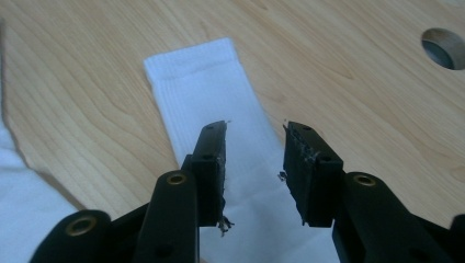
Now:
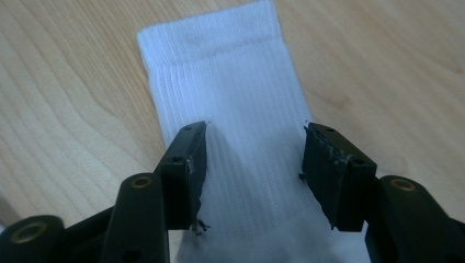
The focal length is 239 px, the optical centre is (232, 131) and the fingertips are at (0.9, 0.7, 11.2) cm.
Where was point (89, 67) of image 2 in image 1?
[107, 83]
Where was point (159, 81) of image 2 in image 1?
[160, 90]
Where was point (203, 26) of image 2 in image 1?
[187, 55]
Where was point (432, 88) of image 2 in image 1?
[336, 88]
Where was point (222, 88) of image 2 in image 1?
[201, 92]
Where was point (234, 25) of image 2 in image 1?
[206, 53]
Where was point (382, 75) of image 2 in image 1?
[304, 81]
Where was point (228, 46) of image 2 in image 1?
[204, 66]
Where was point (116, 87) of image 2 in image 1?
[127, 95]
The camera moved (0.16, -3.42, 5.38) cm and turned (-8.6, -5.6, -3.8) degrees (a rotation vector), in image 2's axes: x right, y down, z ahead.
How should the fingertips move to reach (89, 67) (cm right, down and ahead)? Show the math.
In image 1: (107, 83)
Lens distortion: small
Without the rotation = (107, 83) rotated by (8.6, 5.6, 3.8) degrees = (135, 40)
Disparity in x = 135 - 89 = 46 px
Pixels from centre = 135 - 232 = -97 px
Depth = (focal length * move right - pixels from centre * move ahead) / disparity = (239 * 0.16 - (-97) * 5.38) / 46 = (38.24 - (-521.86)) / 46 = 560.1 / 46 = 12.2 cm
Right of the camera = (x - centre x) * depth / focal length = (89 - 232) * 12.2 / 239 = -7.3 cm
Down from the camera = (y - centre y) * depth / focal length = (67 - 131) * 12.2 / 239 = -3.3 cm
From the fingertips = (right, down, depth) - fingertips = (-7.3, -3.3, 12.2) - (0.9, 0.7, 11.2) = (-8.2, -4.0, 1.0) cm
Between the fingers? no
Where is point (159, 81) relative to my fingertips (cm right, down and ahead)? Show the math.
In image 1: (160, 90)
Lens distortion: small
Without the rotation = (160, 90) rotated by (8.6, 5.6, 3.8) degrees = (187, 49)
Disparity in y = 49 - 81 = -32 px
Pixels from centre = 49 - 131 = -82 px
Depth = (focal length * move down - pixels from centre * move ahead) / disparity = (239 * (-3.42) - (-82) * 5.38) / (-32) = (-817.38 - (-441.16)) / (-32) = -376.22 / (-32) = 11.8 cm
Right of the camera = (x - centre x) * depth / focal length = (159 - 232) * 11.8 / 239 = -3.6 cm
Down from the camera = (y - centre y) * depth / focal length = (81 - 131) * 11.8 / 239 = -2.5 cm
From the fingertips = (right, down, depth) - fingertips = (-3.6, -2.5, 11.8) - (0.9, 0.7, 11.2) = (-4.5, -3.2, 0.6) cm
Between the fingers? no
